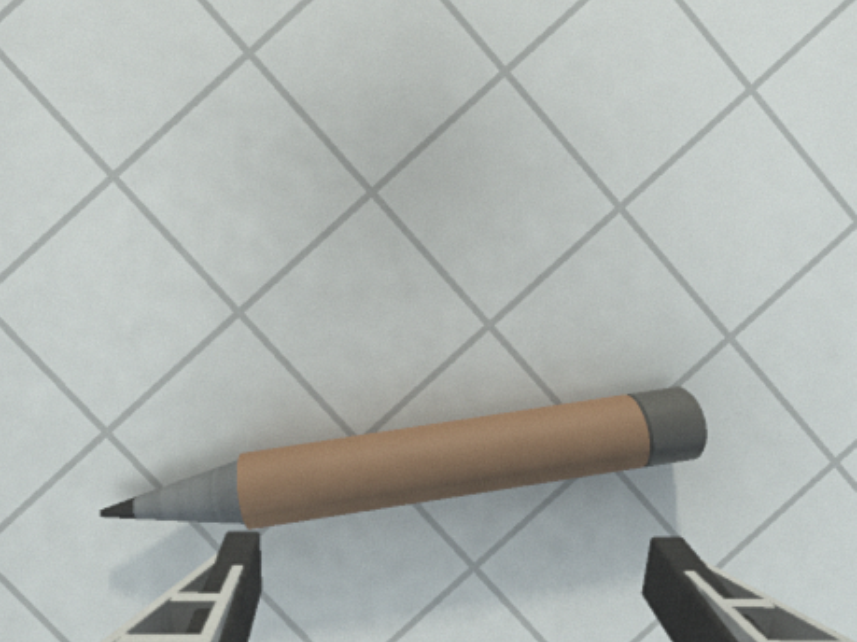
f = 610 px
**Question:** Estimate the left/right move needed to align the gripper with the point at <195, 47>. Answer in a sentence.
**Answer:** In the left-right direction, the point at <195, 47> is displaced from the claw by 5.6 cm to the left.

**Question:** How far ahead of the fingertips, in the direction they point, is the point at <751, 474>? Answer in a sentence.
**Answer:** In the gripper's forward direction, the gap from the tips to the point at <751, 474> measures 5.1 cm.

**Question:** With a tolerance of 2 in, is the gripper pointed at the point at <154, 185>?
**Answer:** no

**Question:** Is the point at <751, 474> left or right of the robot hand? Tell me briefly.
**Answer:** The point at <751, 474> lies to the gripper's right.

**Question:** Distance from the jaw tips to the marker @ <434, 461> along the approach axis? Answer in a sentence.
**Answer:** In the pointing direction, the distance still to close between the jaws and the marker @ <434, 461> is 3.4 cm.

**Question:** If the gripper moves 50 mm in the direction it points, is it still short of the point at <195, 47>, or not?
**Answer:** yes

